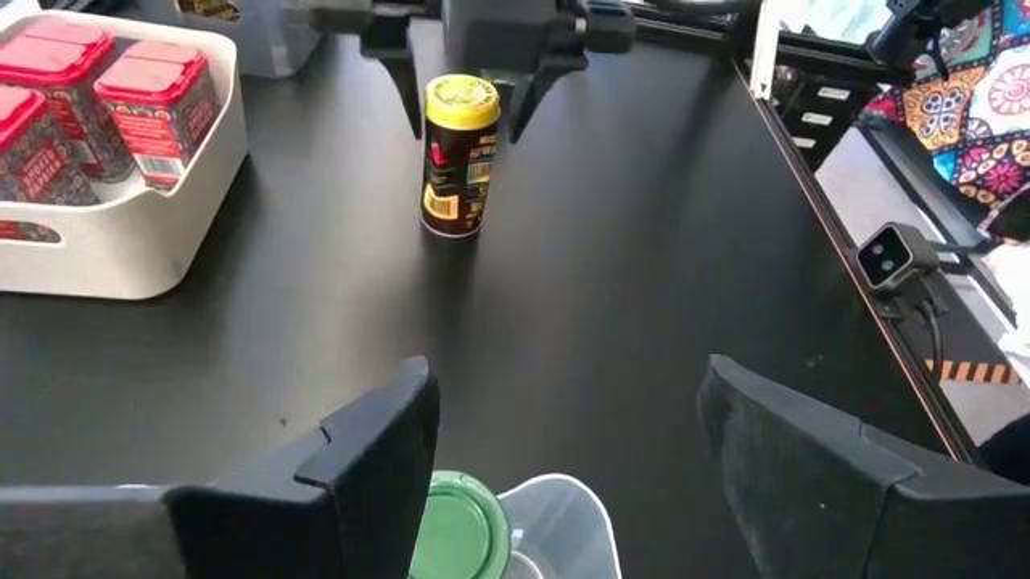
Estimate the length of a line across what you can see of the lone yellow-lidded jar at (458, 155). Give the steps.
Physical size ~ 4.7 cm
Endpoints: (426, 154), (495, 157)
Apparent size = sqrt((495 - 426)**2 + (157 - 154)**2) = 69 px
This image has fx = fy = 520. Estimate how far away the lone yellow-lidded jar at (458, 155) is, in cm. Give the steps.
Depth = focal length * physical size / apparent size = 520 * 4.7 / 69 = 35.4 cm
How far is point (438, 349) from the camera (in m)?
0.336
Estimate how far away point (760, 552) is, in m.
0.085
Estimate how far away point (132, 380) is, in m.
0.289
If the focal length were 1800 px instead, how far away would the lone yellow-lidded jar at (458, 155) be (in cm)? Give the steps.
Depth = focal length * physical size / apparent size = 1800 * 4.7 / 69 = 122.6 cm
